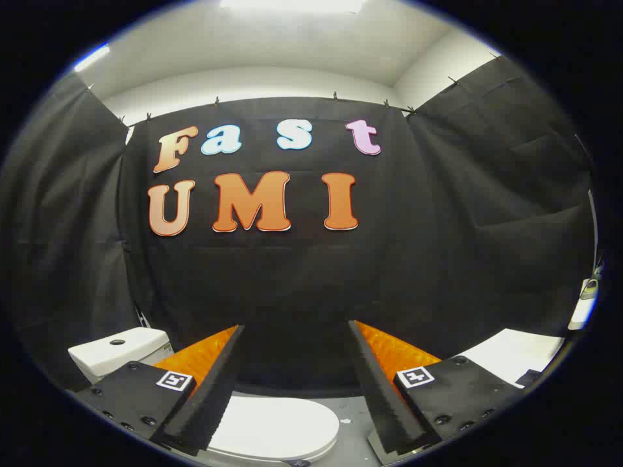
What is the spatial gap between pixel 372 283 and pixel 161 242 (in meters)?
1.348

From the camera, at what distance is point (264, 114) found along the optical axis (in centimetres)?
131.9

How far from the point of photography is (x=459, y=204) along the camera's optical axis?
110.1cm

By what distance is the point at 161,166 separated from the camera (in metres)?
1.214

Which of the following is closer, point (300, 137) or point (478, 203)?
point (478, 203)

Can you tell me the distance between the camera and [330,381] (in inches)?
42.65

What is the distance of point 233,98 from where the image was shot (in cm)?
140.4

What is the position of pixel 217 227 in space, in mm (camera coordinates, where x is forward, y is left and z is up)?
(1143, 538, 45)

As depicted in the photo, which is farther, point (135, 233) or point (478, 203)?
point (135, 233)

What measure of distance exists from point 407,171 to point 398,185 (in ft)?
0.513

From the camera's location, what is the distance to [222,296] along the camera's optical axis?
1115 mm

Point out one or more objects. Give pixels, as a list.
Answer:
- toilet lid [272,427]
- flush button [117,341]

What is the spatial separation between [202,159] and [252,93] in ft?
2.942

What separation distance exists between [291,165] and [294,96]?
875mm

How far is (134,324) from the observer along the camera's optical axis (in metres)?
0.932

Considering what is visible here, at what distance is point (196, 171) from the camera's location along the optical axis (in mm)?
1201

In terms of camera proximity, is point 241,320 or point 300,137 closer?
point 241,320

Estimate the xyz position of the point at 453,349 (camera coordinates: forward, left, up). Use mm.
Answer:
(1015, -1018, -904)
